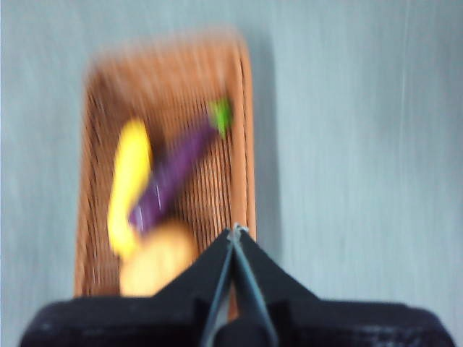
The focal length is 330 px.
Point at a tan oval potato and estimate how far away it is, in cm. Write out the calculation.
Position in the image: (168, 251)
Opposite edges: (120, 291), (190, 231)
Size in pixels = √((190 − 120)² + (291 − 231)²) = 92 px
Physical size ≈ 8.9 cm
Depth = focal length × physical size / size in pixels = 330 × 8.9 / 92 = 31.9 cm
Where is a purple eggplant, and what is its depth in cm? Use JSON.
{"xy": [169, 175], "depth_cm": 32.4}
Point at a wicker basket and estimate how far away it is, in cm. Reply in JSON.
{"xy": [161, 84], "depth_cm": 38.5}
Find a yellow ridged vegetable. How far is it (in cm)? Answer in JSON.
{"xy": [132, 157], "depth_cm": 35.2}
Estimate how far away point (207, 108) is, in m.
0.39
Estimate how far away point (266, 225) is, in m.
0.37
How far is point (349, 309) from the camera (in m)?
0.06
